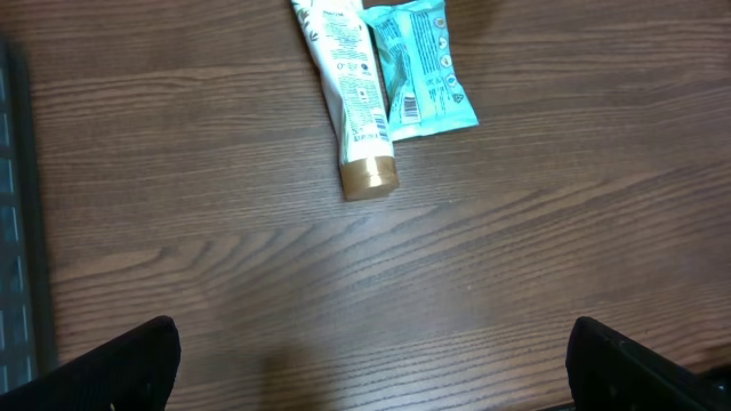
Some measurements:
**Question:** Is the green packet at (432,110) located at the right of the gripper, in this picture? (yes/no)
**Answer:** Yes

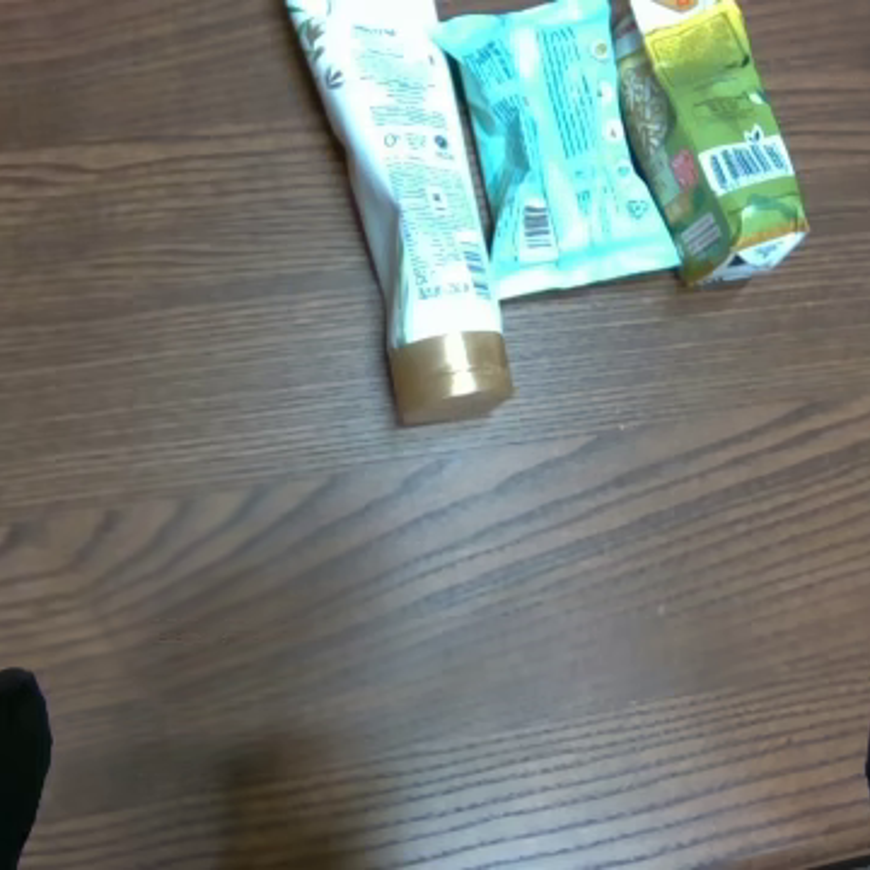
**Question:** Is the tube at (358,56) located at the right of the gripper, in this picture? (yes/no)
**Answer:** No

